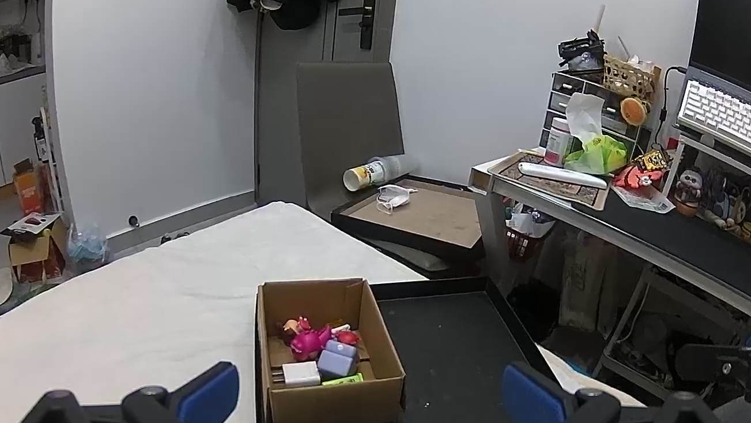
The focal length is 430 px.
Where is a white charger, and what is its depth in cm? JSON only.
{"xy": [299, 374], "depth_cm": 53.0}
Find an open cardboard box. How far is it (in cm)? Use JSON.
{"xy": [329, 387], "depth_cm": 43.1}
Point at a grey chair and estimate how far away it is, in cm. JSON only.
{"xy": [350, 133], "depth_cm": 116.0}
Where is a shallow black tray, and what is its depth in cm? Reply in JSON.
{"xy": [459, 370], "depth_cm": 59.3}
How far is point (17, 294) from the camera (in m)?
1.22
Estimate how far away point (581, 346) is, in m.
1.15
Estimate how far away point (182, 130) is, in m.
1.60
